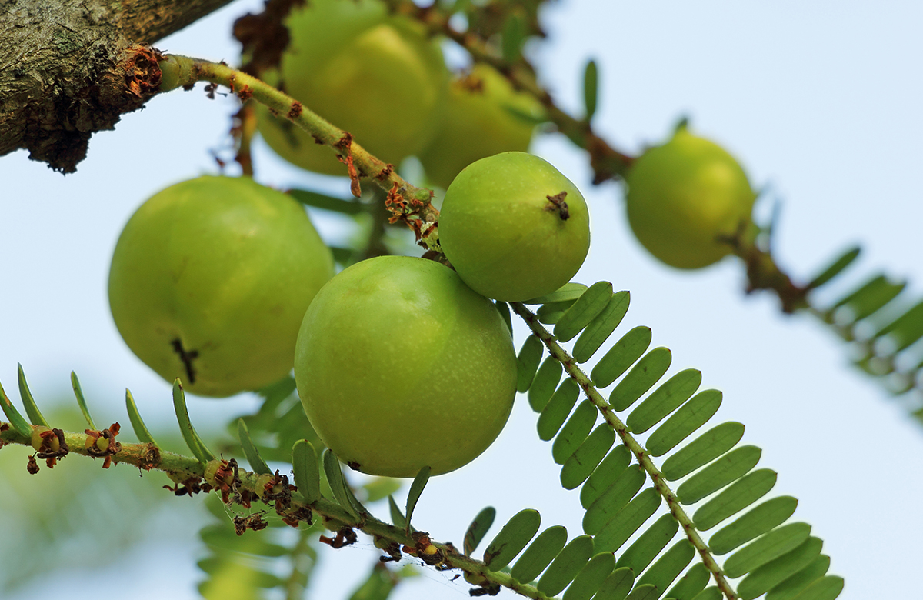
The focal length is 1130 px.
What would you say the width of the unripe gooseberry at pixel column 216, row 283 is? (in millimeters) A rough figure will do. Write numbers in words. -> Twenty-nine millimetres
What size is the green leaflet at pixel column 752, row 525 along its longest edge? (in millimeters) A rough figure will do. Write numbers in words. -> Eleven millimetres
